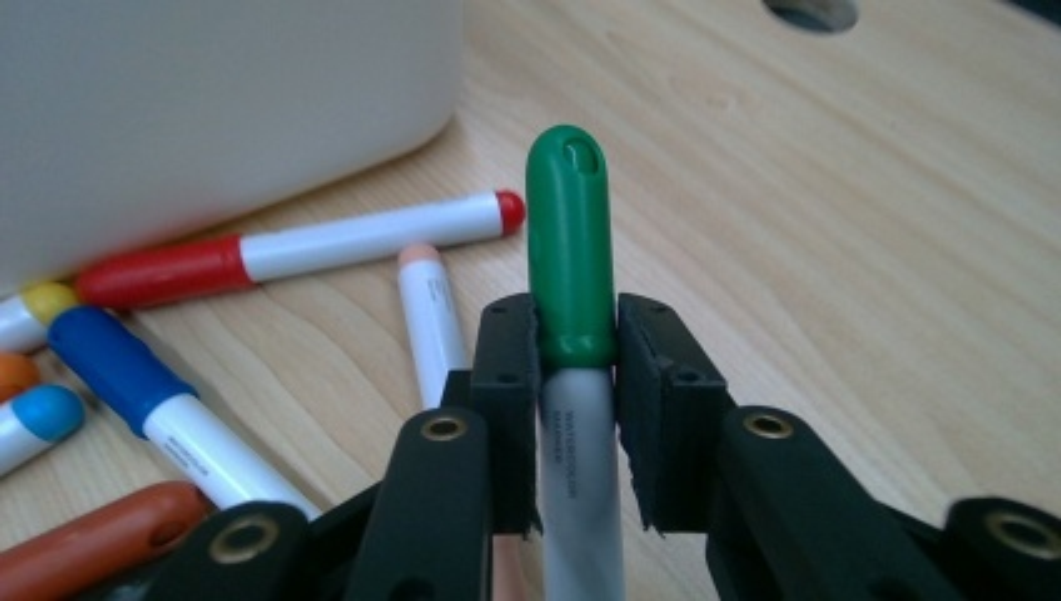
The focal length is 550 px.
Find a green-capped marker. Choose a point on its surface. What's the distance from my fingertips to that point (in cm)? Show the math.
Where the fingertips would meet: at (572, 332), depth: about 11.2 cm
Green-capped marker: at (571, 259), depth: about 10.0 cm
Ahead = object depth - fingertip depth = 10.0 - 11.2 = -1.2 cm
Right of the fingertips: about -0.1 cm
Down from the fingertips: about -1.4 cm
Total distance = sqrt(ahead^2 + right^2 + down^2) = sqrt((-1.2)^2 + (-0.1)^2 + (-1.4)^2) = 1.8 cm
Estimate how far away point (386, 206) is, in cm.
19.4
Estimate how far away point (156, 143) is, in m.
0.142
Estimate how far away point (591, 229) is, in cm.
10.3
